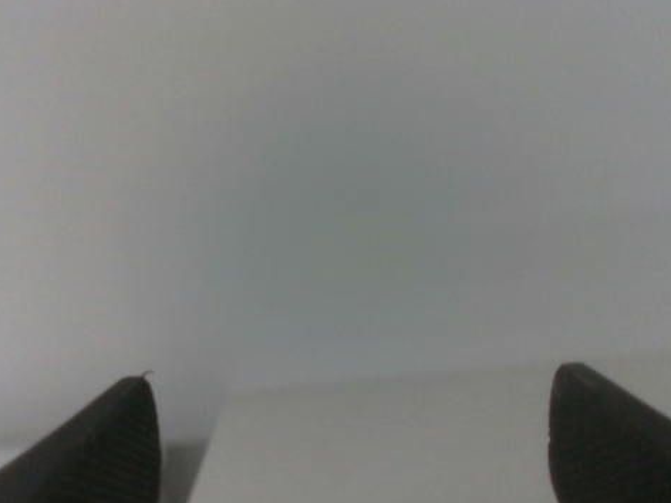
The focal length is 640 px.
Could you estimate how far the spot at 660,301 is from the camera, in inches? 26.3 in.
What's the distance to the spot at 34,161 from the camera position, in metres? 0.618 m.
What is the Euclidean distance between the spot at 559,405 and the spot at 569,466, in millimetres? 10 mm.
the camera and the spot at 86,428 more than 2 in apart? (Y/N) Y.
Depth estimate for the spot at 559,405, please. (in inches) 4.5 in.
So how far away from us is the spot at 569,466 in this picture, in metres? 0.112 m.
